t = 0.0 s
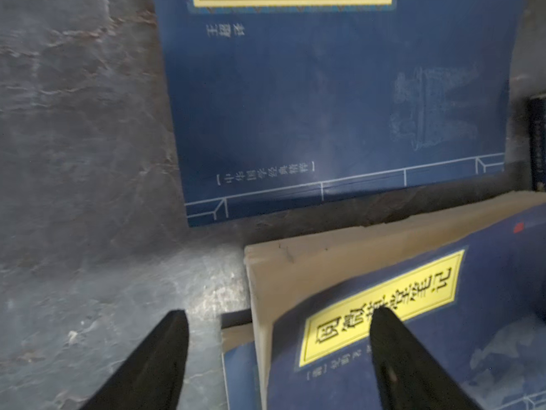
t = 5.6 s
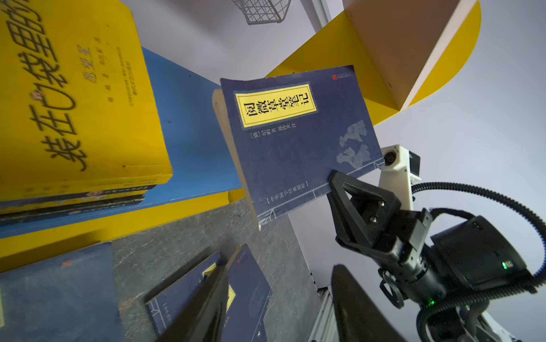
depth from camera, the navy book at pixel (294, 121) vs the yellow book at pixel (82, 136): farther
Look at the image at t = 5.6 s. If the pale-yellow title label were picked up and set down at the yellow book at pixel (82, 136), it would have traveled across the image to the left.
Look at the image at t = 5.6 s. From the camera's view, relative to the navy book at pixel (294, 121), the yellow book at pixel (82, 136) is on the left.
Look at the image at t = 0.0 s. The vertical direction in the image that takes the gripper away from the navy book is down.
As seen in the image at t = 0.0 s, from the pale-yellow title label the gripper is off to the left.
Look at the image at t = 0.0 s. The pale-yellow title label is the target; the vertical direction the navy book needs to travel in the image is down.
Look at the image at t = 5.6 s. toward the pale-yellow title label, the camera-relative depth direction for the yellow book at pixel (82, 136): farther
